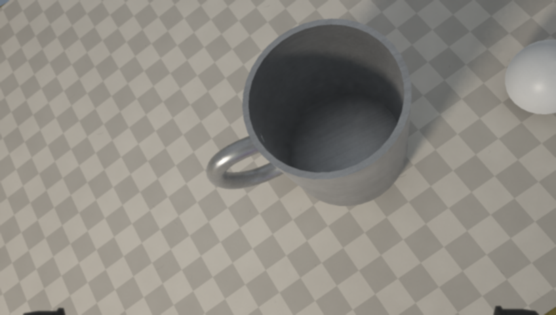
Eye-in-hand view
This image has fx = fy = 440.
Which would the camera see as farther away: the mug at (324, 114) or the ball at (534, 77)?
The mug
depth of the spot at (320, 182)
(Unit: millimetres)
Approx. 195 mm
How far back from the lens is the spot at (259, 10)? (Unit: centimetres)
Approx. 32.1 cm
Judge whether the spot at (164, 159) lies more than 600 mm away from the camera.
No
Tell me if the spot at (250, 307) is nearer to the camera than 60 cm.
Yes
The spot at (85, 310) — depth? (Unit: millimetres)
Approx. 301 mm
